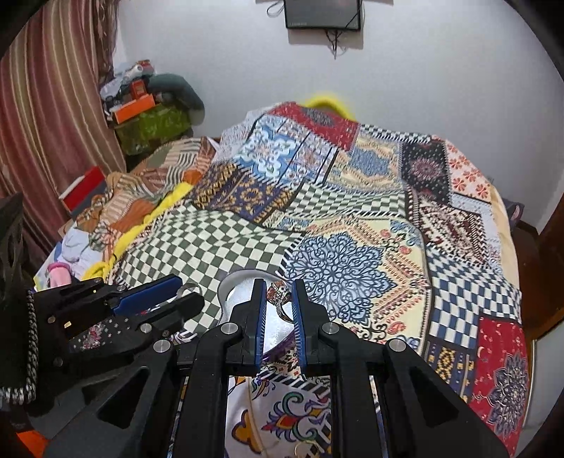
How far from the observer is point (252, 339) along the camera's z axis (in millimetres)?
75

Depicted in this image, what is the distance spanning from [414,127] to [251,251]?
1.253 metres

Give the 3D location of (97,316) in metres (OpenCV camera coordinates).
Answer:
(-0.122, 0.058, 0.104)

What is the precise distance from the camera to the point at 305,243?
27.1 centimetres

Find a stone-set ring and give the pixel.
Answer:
(280, 294)

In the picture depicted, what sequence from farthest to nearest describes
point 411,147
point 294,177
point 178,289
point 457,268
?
point 411,147 → point 294,177 → point 457,268 → point 178,289

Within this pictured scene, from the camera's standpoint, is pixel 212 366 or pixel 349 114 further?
pixel 349 114

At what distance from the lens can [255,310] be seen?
0.091m

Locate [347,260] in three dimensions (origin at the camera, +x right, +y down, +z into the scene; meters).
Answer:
(0.084, 0.032, 0.242)

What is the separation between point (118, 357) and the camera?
0.073m

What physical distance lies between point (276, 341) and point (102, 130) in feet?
5.921

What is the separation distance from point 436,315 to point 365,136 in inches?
21.93

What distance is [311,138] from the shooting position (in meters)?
0.491

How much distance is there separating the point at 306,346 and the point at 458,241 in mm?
373

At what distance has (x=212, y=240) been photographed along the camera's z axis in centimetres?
30.0

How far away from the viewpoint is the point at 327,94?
1.043 metres

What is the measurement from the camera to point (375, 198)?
0.332 m

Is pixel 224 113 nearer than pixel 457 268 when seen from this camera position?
No
